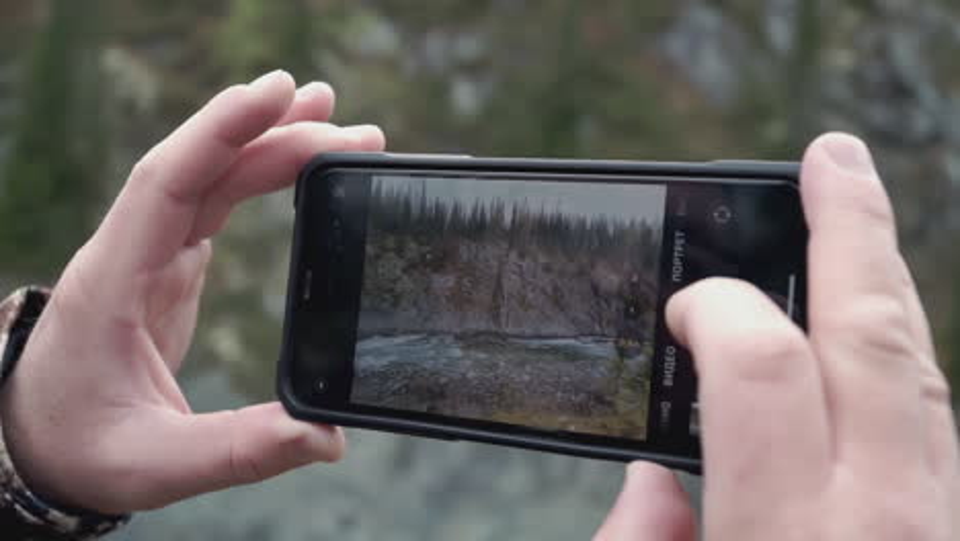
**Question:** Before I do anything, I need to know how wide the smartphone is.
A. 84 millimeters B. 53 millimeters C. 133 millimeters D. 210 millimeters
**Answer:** A

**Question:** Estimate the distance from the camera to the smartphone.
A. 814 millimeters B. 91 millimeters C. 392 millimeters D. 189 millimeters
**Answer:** C

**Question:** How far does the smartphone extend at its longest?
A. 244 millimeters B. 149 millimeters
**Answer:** B

